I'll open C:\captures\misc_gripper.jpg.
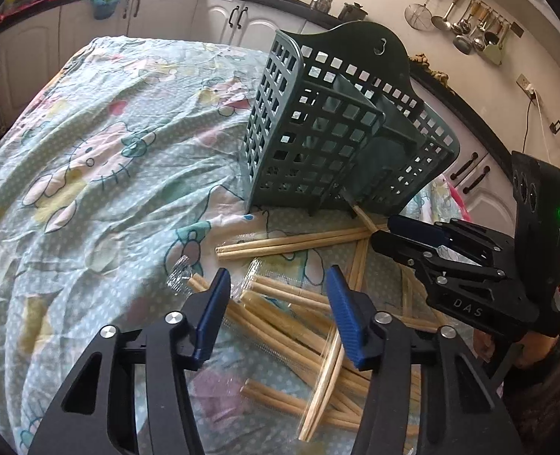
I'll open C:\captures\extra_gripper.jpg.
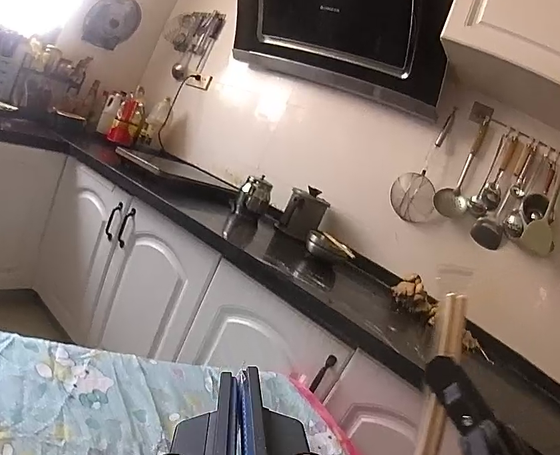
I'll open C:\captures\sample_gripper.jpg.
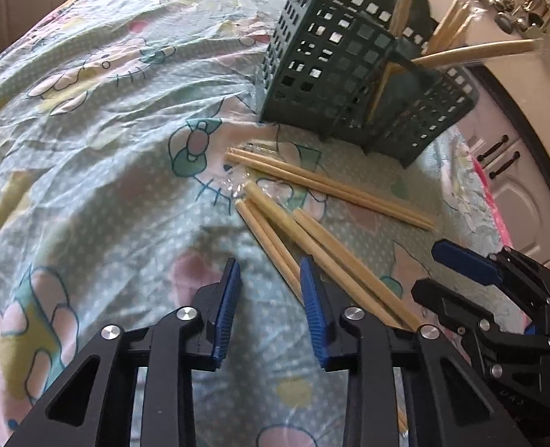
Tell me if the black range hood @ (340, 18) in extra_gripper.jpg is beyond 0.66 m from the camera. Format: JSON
{"result": true}
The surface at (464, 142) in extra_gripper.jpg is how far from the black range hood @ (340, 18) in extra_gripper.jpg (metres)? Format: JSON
{"result_m": 0.583}
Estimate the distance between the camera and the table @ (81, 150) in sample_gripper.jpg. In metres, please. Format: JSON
{"result_m": 0.114}
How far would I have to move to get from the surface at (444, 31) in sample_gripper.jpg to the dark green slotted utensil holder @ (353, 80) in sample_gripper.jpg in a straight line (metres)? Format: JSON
{"result_m": 0.141}
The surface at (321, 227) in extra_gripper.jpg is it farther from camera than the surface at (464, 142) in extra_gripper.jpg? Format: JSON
{"result": true}
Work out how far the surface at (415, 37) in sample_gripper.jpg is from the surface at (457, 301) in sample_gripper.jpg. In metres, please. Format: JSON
{"result_m": 0.231}
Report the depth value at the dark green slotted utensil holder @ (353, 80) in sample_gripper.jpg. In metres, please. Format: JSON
{"result_m": 0.153}
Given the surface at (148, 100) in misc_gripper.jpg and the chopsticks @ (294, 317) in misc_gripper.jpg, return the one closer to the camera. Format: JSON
{"result": "chopsticks @ (294, 317) in misc_gripper.jpg"}
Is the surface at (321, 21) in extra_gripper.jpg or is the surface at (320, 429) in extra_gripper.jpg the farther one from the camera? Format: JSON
{"result": "surface at (321, 21) in extra_gripper.jpg"}
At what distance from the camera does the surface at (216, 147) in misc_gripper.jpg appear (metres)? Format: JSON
{"result_m": 0.199}
